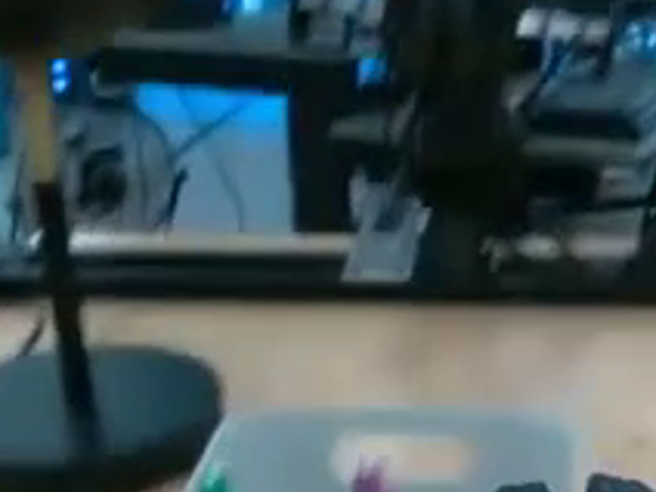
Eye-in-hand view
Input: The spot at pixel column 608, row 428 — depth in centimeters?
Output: 54.6cm.
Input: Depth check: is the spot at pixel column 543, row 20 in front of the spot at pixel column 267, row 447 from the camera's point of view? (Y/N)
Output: N.
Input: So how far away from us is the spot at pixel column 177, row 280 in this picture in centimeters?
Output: 78.4cm.
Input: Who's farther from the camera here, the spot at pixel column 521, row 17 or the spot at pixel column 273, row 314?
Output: The spot at pixel column 273, row 314.
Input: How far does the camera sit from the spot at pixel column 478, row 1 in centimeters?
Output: 52.4cm.
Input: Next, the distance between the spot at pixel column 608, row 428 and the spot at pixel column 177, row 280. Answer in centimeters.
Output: 36.7cm.
